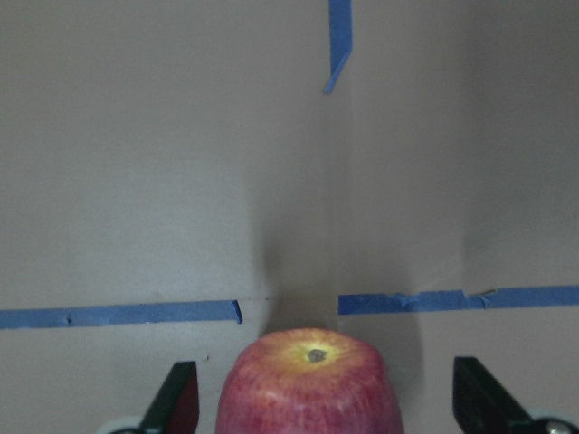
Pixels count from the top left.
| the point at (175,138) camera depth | 19.4 cm |
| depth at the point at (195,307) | 20.5 cm |
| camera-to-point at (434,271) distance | 19.8 cm |
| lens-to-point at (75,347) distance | 21.1 cm |
